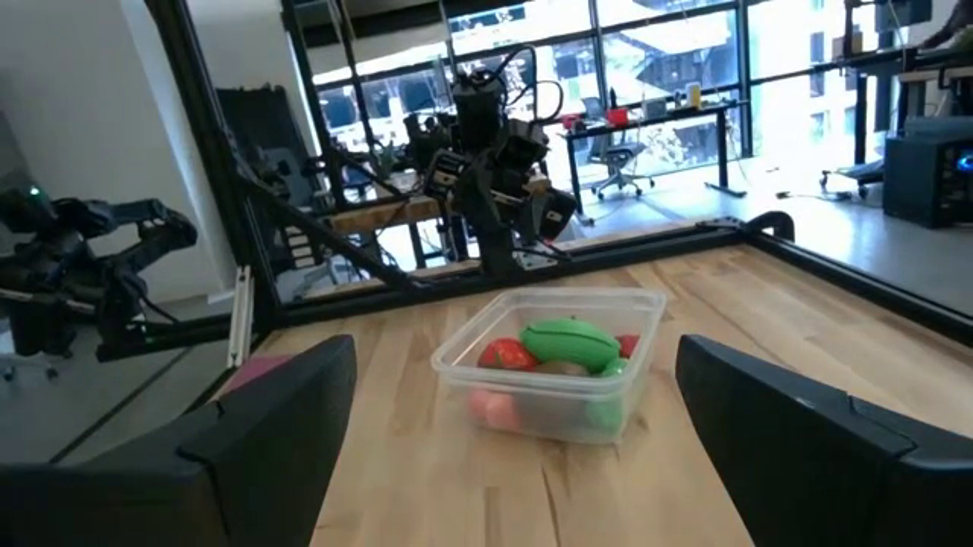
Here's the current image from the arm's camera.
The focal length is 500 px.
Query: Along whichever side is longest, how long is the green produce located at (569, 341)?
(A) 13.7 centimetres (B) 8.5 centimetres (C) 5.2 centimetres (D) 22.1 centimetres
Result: (B)
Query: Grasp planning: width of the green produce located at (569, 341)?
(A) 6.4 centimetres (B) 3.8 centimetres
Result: (B)
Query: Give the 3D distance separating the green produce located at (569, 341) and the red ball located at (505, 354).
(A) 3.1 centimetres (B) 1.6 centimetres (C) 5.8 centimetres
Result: (C)
